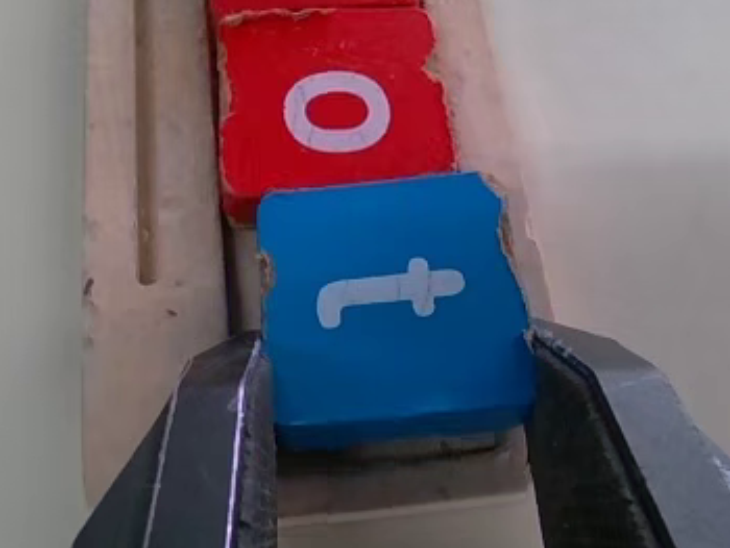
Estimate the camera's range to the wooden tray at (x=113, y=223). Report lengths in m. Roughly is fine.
It's 0.11m away.
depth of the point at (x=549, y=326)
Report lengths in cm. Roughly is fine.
That's 10cm.
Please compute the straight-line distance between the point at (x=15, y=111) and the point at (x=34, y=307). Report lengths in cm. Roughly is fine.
About 3cm, straight-line.
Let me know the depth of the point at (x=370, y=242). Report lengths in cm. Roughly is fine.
Estimated at 10cm.
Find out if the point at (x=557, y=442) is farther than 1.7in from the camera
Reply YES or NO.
YES
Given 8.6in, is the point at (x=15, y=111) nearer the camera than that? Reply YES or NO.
YES
